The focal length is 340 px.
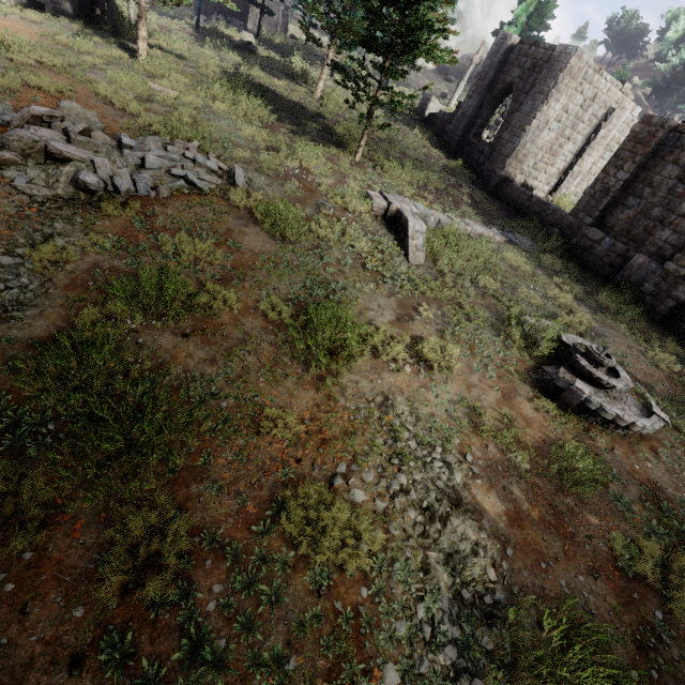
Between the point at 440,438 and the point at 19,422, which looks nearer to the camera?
the point at 19,422

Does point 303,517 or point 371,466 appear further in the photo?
point 371,466

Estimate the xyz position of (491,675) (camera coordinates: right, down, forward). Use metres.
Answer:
(1.91, 4.26, 4.38)

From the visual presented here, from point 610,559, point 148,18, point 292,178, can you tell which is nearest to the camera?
point 610,559

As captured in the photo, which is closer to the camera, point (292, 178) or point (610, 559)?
point (610, 559)

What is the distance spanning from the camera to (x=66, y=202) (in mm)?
7848

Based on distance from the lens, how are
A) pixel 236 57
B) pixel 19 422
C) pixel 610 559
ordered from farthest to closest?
1. pixel 236 57
2. pixel 610 559
3. pixel 19 422

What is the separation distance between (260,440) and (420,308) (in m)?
5.87

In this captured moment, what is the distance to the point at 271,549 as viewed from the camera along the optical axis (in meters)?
4.72

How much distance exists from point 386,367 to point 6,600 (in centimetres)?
658

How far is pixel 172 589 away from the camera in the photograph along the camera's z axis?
4.02 metres

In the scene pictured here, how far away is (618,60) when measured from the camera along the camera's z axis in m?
74.2

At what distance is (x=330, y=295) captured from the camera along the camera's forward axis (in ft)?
28.7

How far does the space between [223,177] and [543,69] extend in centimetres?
1804

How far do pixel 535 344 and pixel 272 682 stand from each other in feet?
30.8

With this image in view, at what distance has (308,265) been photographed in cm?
919

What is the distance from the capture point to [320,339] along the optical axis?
691 centimetres

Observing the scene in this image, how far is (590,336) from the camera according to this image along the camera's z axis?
11.0m

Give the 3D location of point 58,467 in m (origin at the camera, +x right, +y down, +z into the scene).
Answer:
(-3.82, 1.68, 4.61)

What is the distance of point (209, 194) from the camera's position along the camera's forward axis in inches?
391

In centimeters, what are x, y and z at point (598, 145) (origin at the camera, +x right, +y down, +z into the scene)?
(1511, -1164, 2019)

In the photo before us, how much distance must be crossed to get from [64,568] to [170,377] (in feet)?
9.31

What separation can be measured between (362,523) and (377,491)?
68 centimetres
